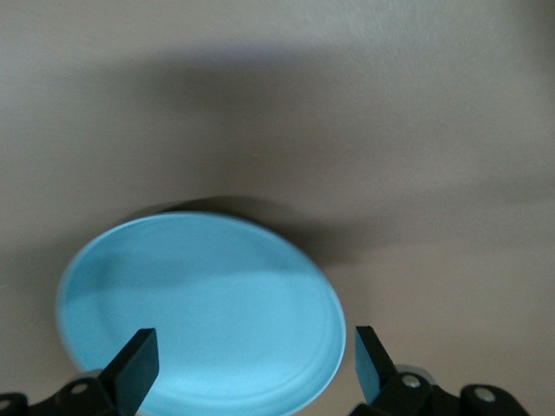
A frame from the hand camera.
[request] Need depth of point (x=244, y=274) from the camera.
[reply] About 0.236 m
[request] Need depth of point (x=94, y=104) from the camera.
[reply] About 0.196 m
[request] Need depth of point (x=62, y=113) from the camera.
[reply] About 0.199 m
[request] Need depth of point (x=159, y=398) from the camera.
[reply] About 0.281 m
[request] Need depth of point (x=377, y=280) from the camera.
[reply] About 0.240 m
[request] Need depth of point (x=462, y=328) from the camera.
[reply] About 0.256 m
